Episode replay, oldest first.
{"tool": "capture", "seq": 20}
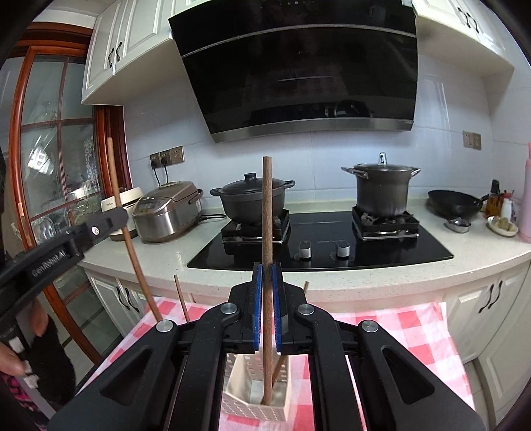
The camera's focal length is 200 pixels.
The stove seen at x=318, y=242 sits 0.62 meters from the camera.
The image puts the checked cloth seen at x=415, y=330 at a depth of 0.32 meters.
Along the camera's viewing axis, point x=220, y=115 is 0.77 meters out.
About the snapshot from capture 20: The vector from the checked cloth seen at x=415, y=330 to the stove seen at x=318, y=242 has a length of 0.40 meters.
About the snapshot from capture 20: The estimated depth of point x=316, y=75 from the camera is 0.60 meters.
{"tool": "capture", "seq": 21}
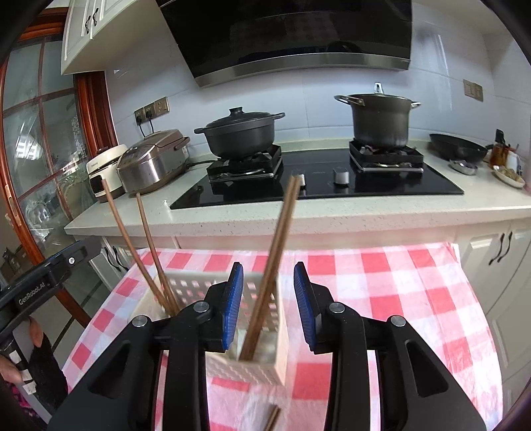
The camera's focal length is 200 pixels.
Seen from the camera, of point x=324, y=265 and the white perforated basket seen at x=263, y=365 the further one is point x=324, y=265.
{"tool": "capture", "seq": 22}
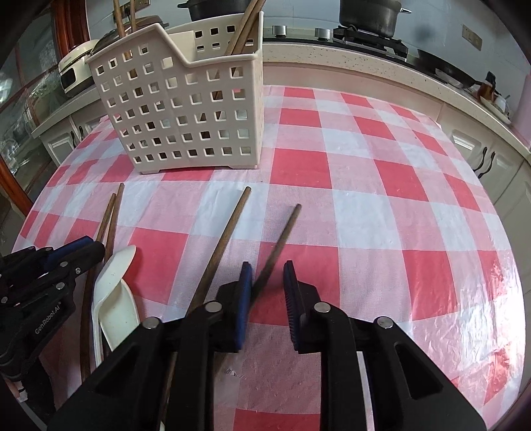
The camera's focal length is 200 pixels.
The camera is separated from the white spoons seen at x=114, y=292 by 0.11 meters.
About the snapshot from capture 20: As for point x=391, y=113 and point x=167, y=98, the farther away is point x=167, y=98.
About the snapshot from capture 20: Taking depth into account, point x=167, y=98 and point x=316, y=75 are 0.84 meters apart.
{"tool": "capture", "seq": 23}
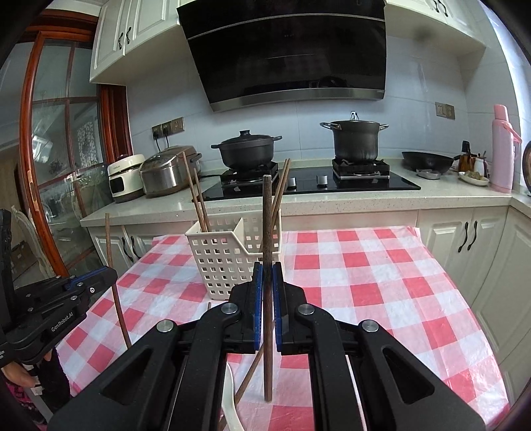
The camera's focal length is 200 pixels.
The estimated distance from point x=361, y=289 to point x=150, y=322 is 0.41 meters.
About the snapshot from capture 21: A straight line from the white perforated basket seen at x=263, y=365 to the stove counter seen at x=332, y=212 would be 0.30 meters long.
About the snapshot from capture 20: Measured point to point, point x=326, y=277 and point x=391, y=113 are 0.70 meters apart.
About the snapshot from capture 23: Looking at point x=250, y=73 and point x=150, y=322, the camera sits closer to point x=150, y=322.
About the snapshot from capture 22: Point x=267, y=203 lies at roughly 0.17 meters from the camera.
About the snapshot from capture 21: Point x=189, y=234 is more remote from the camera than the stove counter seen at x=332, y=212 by 0.08 meters.
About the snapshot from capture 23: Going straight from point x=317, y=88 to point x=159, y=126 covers 1.00 meters.
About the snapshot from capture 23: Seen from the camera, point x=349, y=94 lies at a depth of 0.82 meters.
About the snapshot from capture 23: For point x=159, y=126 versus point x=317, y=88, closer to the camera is point x=317, y=88.
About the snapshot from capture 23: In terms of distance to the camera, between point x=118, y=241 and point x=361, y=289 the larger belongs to point x=118, y=241.
